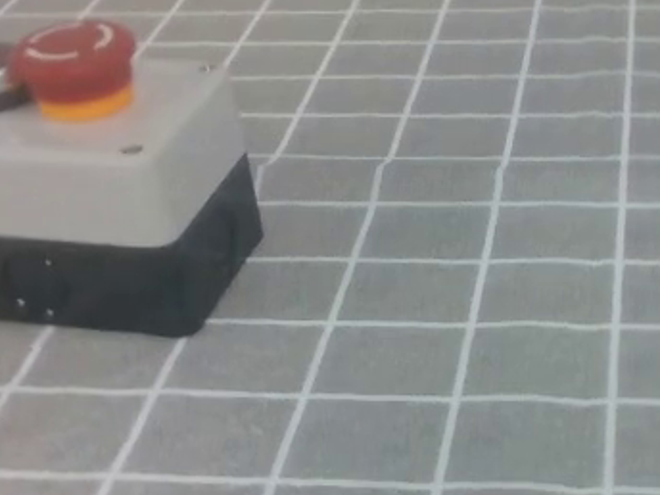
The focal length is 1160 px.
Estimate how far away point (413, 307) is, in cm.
39.6
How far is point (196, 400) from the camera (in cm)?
36.4
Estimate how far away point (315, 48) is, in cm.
56.8
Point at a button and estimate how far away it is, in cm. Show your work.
Pixel: (73, 64)
Edges: (12, 70), (131, 70)
Span in the image = 131 - 12 = 119 px
Physical span ~ 3.5 cm
Distance = focal length * physical span / span in the image = 1160 * 3.5 / 119 = 34.1 cm
